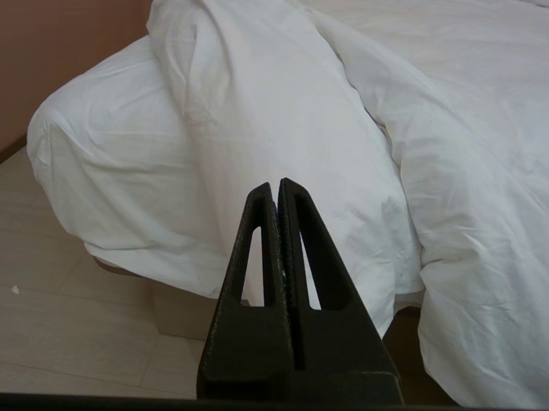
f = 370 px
Is the spot at x=56, y=365 nearer the camera than the spot at x=501, y=291, or is it the reverse?
the spot at x=501, y=291
Is the spot at x=280, y=17 out past 40 centimetres from the camera?
yep
Please report the distance between the lens and the spot at x=422, y=129. Round it. Write numbers in words.
forty-two centimetres
Tell me if the spot at x=347, y=109 is nearer to the camera than 70 centimetres.
yep
What depth does the camera see the spot at x=548, y=270 at? Round it. Write numbers in words.
thirty-seven centimetres
